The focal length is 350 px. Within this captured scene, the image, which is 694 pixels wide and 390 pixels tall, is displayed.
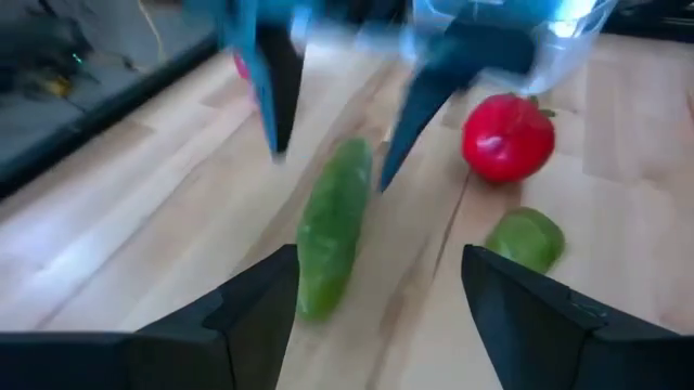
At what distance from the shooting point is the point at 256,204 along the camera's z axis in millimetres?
291

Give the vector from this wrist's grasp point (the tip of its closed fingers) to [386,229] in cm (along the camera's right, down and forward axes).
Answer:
(1.8, 0.4, 15.9)

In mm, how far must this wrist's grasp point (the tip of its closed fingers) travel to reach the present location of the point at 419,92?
98

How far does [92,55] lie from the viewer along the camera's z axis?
7.755ft

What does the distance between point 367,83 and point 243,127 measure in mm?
150

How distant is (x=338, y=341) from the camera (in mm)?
214

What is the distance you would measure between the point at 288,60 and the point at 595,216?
252mm

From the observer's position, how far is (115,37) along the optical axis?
2.543 metres

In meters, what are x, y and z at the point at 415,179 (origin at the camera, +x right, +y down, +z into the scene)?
(0.057, -0.017, 0.302)

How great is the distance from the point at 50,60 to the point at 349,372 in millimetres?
2991

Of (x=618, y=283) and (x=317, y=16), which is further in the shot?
(x=618, y=283)

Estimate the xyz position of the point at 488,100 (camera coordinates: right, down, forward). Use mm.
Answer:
(109, -78, 275)

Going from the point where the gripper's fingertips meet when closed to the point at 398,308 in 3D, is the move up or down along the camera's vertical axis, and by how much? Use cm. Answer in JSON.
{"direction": "down", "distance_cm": 5.2}

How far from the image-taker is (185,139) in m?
0.353

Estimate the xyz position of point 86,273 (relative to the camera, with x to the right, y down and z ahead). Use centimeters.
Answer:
(-19.3, 5.5, 25.4)

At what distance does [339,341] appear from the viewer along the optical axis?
0.703 feet

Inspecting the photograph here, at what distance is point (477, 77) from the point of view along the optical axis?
0.157m

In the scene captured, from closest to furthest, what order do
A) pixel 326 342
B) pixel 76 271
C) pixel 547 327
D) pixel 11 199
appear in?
pixel 547 327
pixel 326 342
pixel 76 271
pixel 11 199

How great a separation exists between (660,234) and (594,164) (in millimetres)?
77

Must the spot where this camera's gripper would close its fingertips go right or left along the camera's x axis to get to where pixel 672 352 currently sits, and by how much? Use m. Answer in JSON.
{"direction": "right", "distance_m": 0.030}

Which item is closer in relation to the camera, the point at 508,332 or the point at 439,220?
the point at 508,332

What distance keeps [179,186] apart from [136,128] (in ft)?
0.383

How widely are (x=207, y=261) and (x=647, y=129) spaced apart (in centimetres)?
41.2

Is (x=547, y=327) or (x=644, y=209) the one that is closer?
(x=547, y=327)

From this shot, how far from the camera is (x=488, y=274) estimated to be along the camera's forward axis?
0.288 ft

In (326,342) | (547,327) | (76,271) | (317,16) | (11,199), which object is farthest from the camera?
(11,199)

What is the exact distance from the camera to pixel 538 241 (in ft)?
0.678
